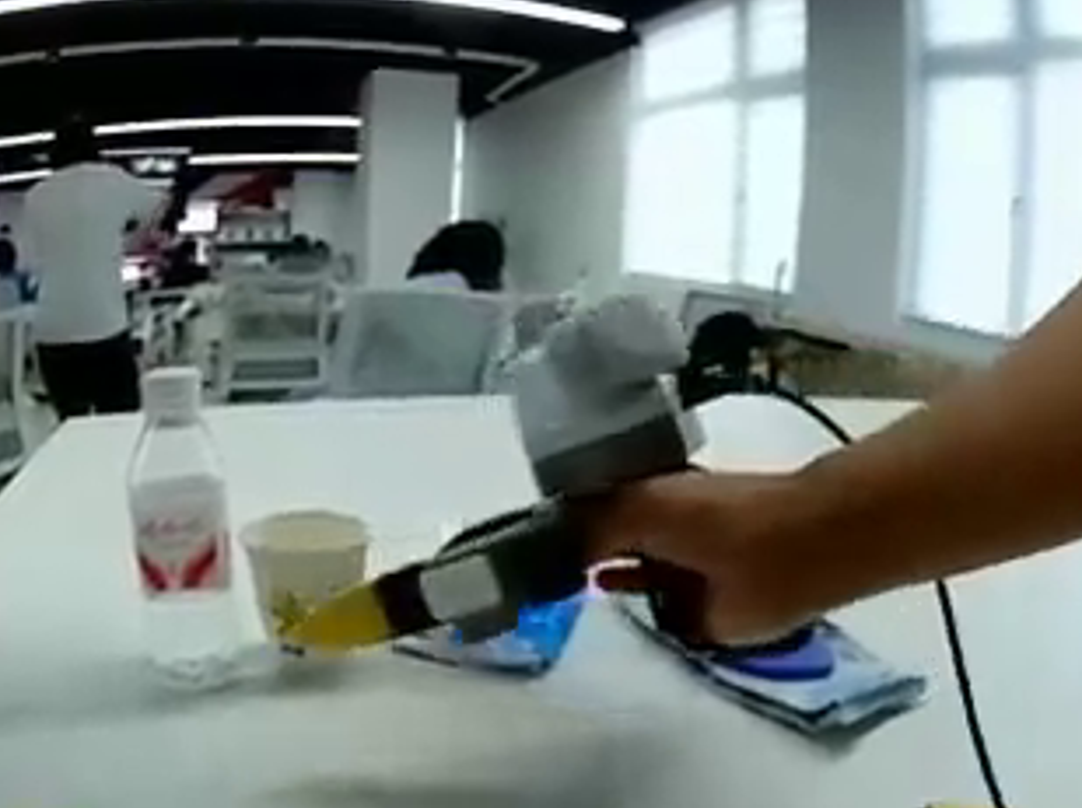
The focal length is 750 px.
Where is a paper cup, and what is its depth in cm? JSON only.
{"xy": [309, 557], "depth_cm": 38.9}
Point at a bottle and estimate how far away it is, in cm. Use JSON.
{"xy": [176, 491], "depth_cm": 35.6}
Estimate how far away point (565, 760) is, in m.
0.35
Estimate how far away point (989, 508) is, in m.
0.20
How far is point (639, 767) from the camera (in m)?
0.35
